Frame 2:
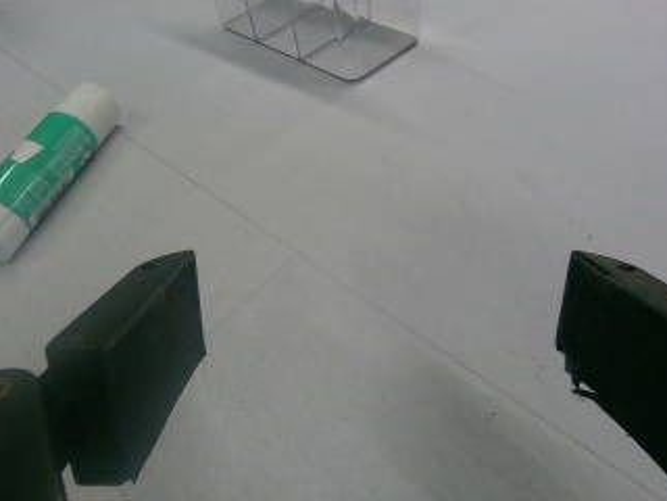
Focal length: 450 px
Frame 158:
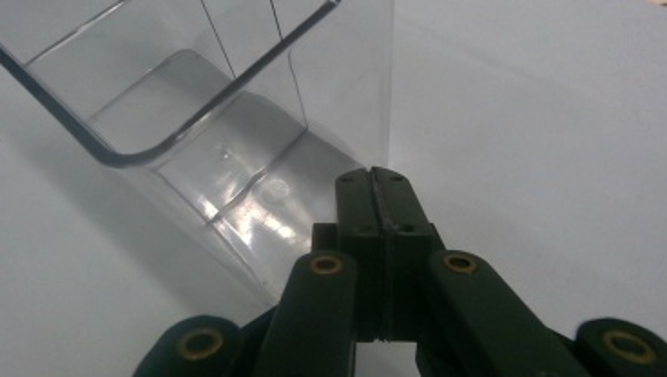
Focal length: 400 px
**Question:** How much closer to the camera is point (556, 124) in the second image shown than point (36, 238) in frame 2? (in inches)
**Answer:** 2.1 inches

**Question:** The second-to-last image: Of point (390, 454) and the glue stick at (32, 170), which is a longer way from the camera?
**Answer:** the glue stick at (32, 170)

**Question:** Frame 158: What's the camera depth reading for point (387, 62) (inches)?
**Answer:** ~6.7 inches

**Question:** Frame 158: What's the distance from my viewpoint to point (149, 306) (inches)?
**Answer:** ~5.1 inches

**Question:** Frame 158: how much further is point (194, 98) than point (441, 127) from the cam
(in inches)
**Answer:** ~0.9 inches

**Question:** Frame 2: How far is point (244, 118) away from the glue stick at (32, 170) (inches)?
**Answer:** ~3.9 inches

